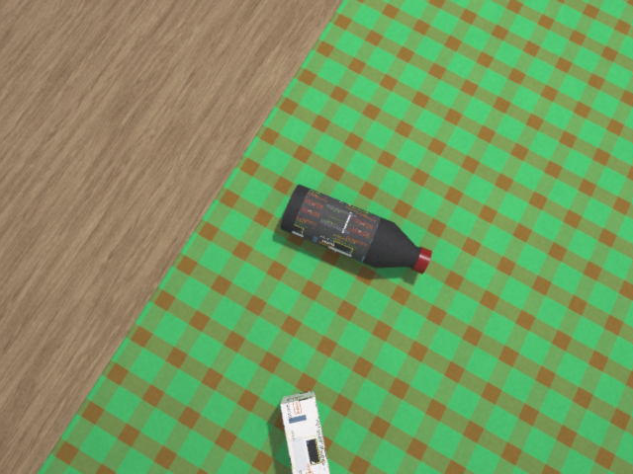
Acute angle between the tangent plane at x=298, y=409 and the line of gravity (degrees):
90
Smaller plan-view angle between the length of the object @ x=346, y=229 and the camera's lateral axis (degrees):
23
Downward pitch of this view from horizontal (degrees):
78
